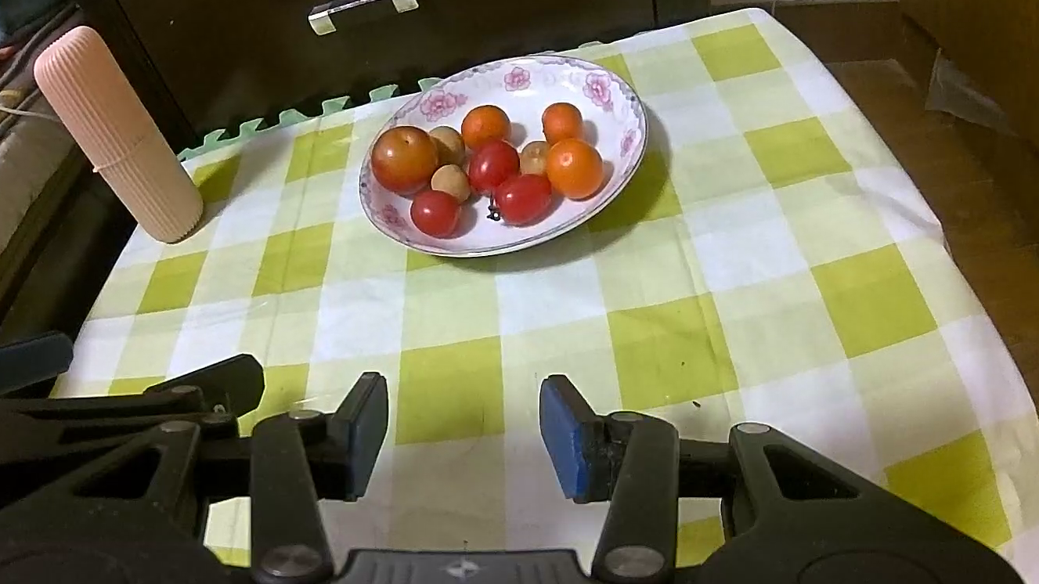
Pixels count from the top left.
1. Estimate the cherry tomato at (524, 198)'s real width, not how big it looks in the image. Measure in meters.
0.033 m
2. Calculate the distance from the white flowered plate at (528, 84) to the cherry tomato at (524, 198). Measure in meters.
0.122 m
